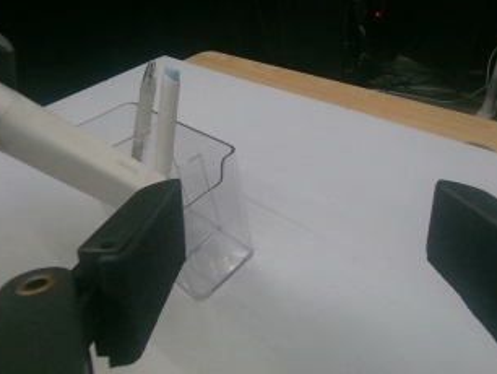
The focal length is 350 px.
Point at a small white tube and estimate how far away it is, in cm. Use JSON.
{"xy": [18, 127], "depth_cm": 13.5}
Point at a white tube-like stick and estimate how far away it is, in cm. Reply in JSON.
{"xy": [163, 150], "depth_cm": 26.1}
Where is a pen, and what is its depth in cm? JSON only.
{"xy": [146, 90], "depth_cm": 26.3}
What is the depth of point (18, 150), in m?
0.141
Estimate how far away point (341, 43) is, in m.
1.698
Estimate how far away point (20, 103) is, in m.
0.135
